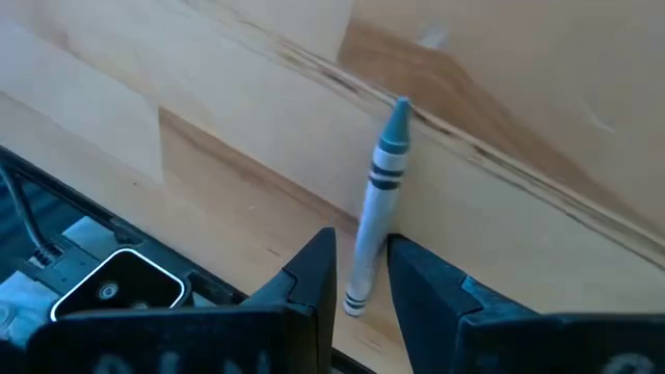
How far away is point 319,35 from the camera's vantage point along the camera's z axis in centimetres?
7.8

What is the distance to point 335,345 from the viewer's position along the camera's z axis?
169 mm

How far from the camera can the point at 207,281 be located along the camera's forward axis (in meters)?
0.18

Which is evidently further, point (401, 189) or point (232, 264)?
point (232, 264)

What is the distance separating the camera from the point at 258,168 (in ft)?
0.37

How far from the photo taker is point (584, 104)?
65mm

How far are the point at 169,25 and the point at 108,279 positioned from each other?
0.426 ft

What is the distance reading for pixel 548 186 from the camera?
77 millimetres

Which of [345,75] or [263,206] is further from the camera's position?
[263,206]

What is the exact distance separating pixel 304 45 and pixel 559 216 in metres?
0.07

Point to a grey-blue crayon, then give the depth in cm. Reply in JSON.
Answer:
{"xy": [381, 171], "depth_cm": 8.8}

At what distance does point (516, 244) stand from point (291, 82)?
74 millimetres

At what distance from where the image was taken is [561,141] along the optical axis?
2.78 inches

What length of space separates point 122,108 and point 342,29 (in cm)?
9.5

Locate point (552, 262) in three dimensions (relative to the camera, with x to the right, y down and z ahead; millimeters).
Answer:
(57, 20, 89)

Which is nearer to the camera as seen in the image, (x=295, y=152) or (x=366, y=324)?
(x=295, y=152)

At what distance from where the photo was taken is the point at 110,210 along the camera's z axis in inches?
7.12

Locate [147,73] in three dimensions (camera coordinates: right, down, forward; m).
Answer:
(-0.062, -0.037, 0.108)
